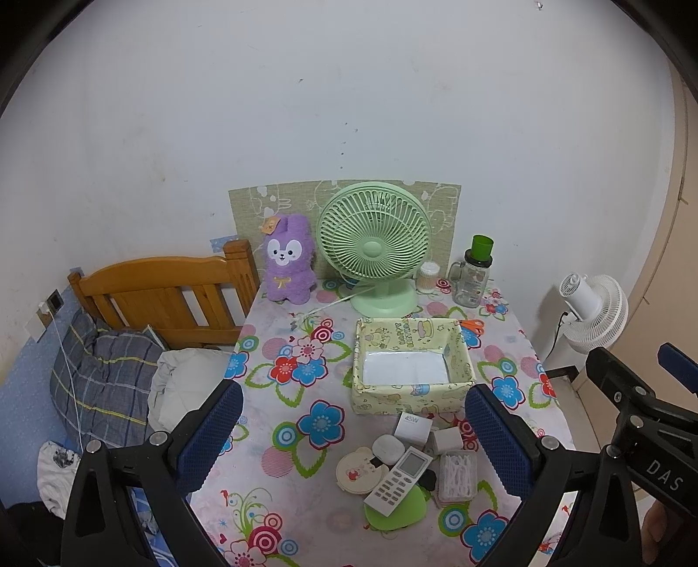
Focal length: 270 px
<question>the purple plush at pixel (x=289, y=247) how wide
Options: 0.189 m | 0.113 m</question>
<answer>0.113 m</answer>
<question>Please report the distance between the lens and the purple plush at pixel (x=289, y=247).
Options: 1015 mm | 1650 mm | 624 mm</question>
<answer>624 mm</answer>
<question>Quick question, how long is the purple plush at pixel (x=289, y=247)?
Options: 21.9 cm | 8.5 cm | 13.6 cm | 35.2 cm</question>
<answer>21.9 cm</answer>
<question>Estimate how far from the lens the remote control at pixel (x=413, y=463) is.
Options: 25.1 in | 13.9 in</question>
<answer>13.9 in</answer>
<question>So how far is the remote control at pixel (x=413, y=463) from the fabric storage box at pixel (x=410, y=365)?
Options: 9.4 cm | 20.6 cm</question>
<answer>20.6 cm</answer>
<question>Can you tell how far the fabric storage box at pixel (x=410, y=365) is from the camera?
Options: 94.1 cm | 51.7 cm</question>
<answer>51.7 cm</answer>
